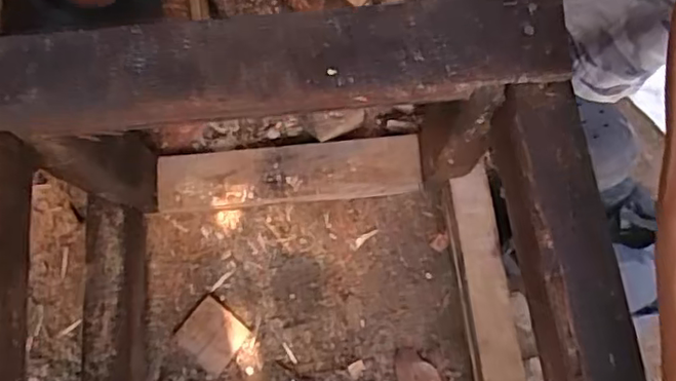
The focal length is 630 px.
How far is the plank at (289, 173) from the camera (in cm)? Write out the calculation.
Opposite edges: (157, 186), (420, 163)
True span ≈ 29.1 cm
Span in the image = √((420 - 157)² + (186 - 163)²) = 264 px
Distance from the camera = focal length · true span / span in the image = 630 · 29.1 / 264 = 69.4 cm
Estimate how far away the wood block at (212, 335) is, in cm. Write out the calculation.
Opposite edges: (188, 315), (235, 356)
True span ≈ 6.9 cm
Span in the image = √((235 - 188)² + (356 - 315)²) = 62 px
Distance from the camera = focal length · true span / span in the image = 630 · 6.9 / 62 = 70.1 cm
